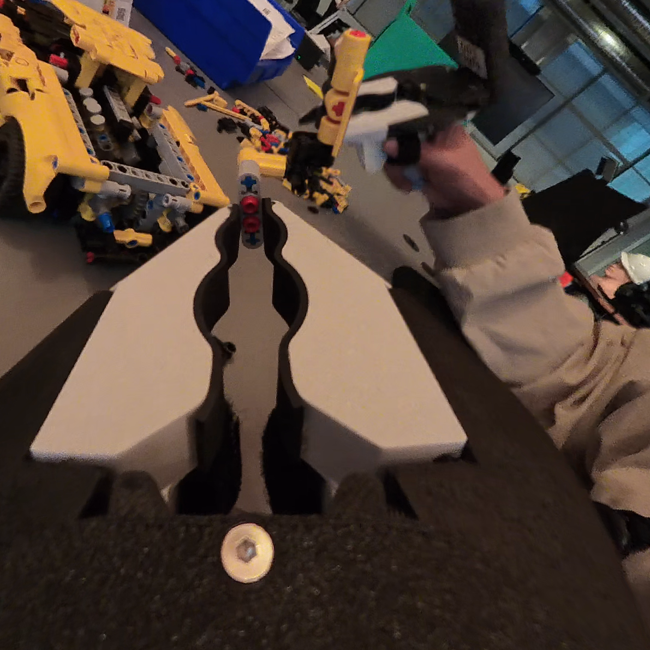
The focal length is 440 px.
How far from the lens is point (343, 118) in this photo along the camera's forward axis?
0.400 ft

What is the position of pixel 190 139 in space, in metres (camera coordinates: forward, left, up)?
(0.261, 0.089, 0.123)

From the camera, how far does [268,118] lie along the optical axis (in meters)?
0.53

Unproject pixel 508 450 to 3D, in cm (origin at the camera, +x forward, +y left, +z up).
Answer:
(7.4, -2.6, -1.7)

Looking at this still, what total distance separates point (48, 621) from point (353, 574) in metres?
0.03

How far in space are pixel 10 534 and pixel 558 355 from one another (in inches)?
20.22

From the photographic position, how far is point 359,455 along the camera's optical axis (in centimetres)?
7.2

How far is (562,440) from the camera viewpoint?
48.0cm

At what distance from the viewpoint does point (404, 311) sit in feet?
0.31

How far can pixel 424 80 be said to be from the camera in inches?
15.46

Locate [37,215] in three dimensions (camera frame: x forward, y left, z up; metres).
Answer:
(0.195, 0.144, 0.055)

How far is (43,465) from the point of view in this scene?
6.2 cm

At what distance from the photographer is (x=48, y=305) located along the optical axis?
0.18 meters

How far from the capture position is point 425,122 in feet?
1.21
